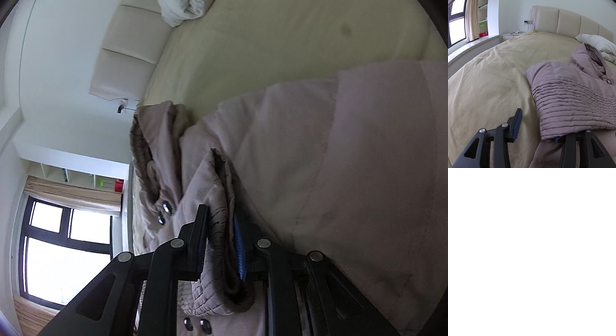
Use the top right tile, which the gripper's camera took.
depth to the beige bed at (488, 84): 17cm
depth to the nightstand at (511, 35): 126cm
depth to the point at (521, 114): 10cm
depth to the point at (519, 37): 70cm
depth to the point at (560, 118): 7cm
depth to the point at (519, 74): 20cm
